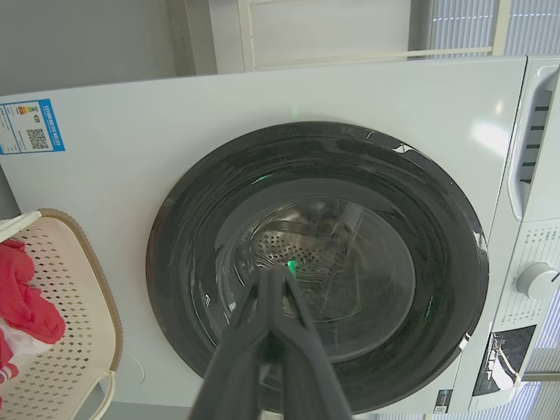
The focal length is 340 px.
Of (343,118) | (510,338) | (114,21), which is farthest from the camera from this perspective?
(114,21)

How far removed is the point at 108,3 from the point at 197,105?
520 mm

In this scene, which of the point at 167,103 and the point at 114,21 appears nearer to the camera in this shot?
the point at 167,103

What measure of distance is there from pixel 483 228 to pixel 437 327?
5.94 inches

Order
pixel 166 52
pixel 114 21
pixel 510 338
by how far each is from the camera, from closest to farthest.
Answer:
pixel 510 338 → pixel 114 21 → pixel 166 52

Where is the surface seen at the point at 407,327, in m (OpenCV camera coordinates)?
(0.182, 0.170, 0.488)

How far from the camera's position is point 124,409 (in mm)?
775

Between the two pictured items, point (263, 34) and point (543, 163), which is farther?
point (263, 34)

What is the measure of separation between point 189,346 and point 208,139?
330mm

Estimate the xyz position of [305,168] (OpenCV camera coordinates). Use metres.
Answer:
(0.029, -0.048, 0.401)

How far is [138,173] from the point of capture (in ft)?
1.460

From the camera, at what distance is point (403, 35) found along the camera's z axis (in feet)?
3.421

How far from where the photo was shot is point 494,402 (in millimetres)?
567

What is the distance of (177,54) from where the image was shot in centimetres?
96.1

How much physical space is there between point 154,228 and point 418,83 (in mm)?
356

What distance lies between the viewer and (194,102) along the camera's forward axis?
392mm

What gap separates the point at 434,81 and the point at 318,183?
6.47 inches

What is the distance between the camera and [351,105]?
36.7 cm

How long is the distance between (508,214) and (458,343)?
0.624 ft

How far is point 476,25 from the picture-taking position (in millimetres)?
1006

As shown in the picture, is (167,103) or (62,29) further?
(62,29)

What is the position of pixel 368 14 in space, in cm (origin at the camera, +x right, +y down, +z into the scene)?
(26.5, -58.8, 102.9)

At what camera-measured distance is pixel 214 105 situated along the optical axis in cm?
39.1
